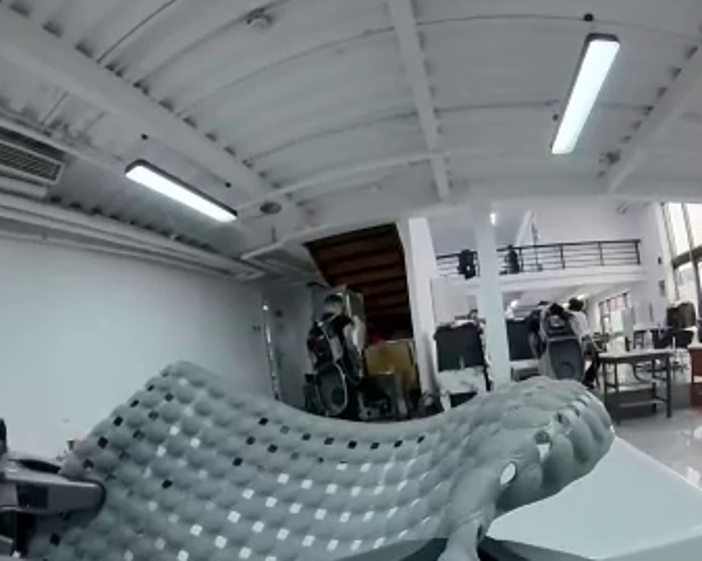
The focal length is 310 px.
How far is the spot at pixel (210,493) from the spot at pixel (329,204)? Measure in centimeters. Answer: Around 368.3 cm.
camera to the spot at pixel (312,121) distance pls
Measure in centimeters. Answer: Around 249.2 cm.
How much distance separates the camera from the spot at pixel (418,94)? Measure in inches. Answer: 79.6 in.
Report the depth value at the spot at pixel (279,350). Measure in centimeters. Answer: The camera is 496.9 cm from the spot at pixel (279,350).
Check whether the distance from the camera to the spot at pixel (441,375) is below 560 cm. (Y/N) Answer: Y.
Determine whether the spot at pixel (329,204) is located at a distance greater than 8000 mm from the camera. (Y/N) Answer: N.
